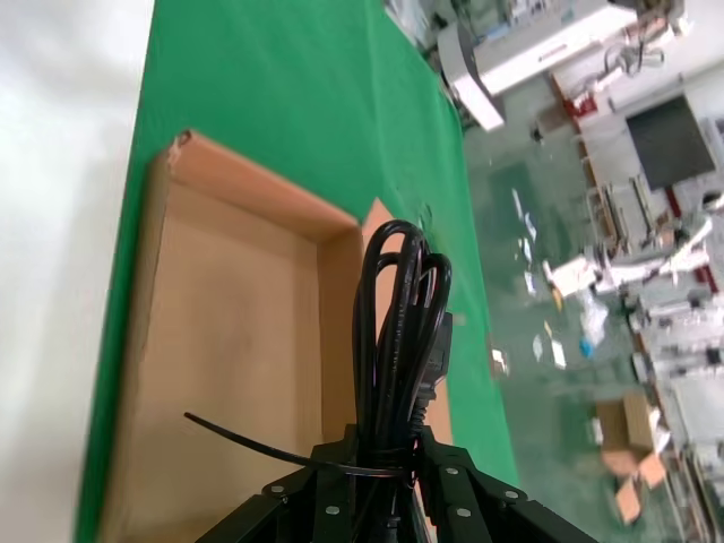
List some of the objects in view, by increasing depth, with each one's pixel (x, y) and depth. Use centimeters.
- open cardboard box: [246, 281]; 35.2 cm
- open cardboard box: [629, 453]; 341.1 cm
- clear plastic bag: [594, 313]; 448.6 cm
- black monitor: [668, 138]; 575.2 cm

